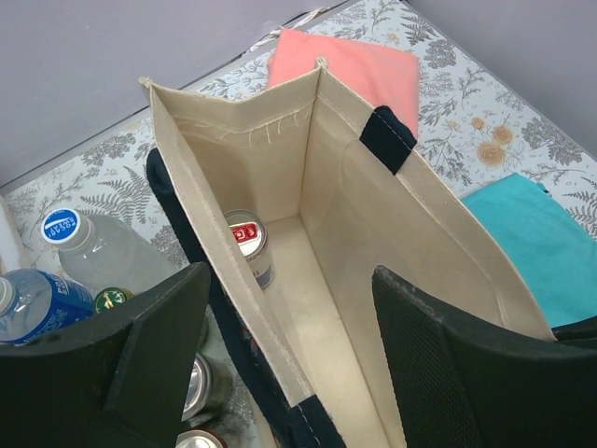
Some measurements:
What is the remaining forward travel for the fingers to reach the canvas bag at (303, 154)?
(A) 27.9 in
(B) 18.2 in
(C) 11.8 in
(D) 7.7 in
Answer:
D
Looking at the image, how far left or right of the fingertips is the silver-topped can at (249, 232)?
(A) left by 1.5 in
(B) right by 1.5 in
Answer:
A
Sideways adjustment for the canvas bag? (in inches)
Answer:
Right by 0.5 in
